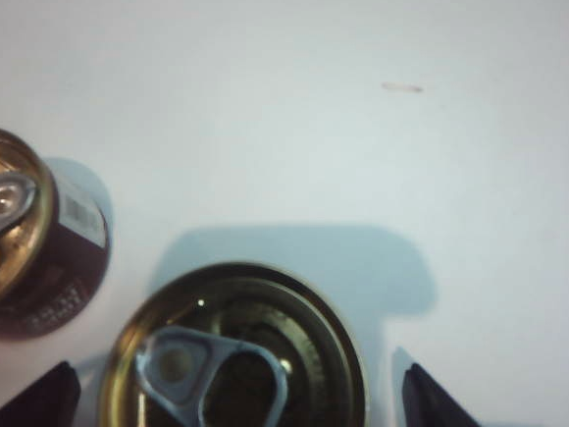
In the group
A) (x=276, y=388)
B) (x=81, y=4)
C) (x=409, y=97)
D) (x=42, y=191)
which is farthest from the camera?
(x=81, y=4)

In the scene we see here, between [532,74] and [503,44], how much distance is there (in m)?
0.016

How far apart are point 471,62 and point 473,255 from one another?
73 mm

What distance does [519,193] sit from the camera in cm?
14.3

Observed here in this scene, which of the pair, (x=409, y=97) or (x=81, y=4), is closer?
(x=409, y=97)

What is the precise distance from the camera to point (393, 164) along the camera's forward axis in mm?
151

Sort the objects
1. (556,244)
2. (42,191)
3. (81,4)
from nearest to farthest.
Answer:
1. (42,191)
2. (556,244)
3. (81,4)

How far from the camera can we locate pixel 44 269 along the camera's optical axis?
11.4 cm

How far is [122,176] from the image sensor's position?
158mm

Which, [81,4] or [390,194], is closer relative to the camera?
[390,194]

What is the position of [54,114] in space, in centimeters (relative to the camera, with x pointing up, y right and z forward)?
(3.8, -8.9, 17.2)

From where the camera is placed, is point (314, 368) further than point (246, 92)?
No

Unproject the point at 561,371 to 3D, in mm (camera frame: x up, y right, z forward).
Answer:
(-43, 76, 124)

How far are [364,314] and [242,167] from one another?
6.4 centimetres

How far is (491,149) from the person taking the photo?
150 millimetres

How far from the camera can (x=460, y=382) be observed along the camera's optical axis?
0.411 feet

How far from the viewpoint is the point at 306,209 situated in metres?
0.147

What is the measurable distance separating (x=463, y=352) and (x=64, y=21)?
198 millimetres

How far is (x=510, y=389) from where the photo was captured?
12.4 centimetres

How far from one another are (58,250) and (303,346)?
0.225 ft

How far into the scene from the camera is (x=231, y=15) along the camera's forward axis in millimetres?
181

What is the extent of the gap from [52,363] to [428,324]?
114 millimetres

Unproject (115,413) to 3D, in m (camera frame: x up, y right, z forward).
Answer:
(-0.042, -0.035, 0.094)
